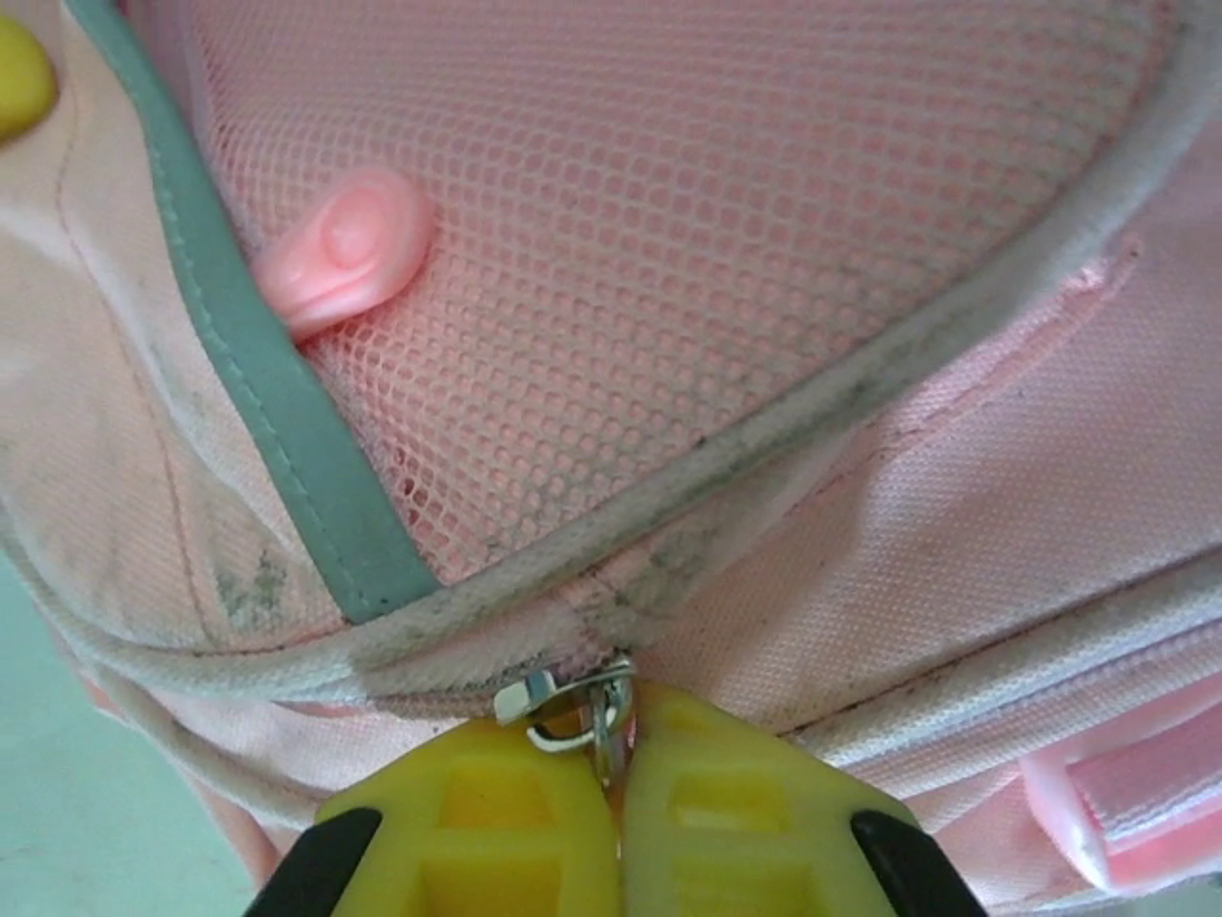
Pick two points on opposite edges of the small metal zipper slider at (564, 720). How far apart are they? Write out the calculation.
True size ≈ 1.4 cm
Edges: (496, 718), (631, 723)
Apparent size = √((631 - 496)² + (723 - 718)²) = 135 px
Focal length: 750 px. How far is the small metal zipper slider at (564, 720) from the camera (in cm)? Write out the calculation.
Depth = focal length × true size / apparent size = 750 × 1.4 / 135 = 7.8 cm
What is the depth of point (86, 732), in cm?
28.7
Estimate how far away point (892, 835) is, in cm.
6.0
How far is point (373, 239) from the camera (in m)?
0.081
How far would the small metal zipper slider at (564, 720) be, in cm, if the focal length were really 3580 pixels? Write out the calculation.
Depth = focal length × true size / apparent size = 3580 × 1.4 / 135 = 37.1 cm
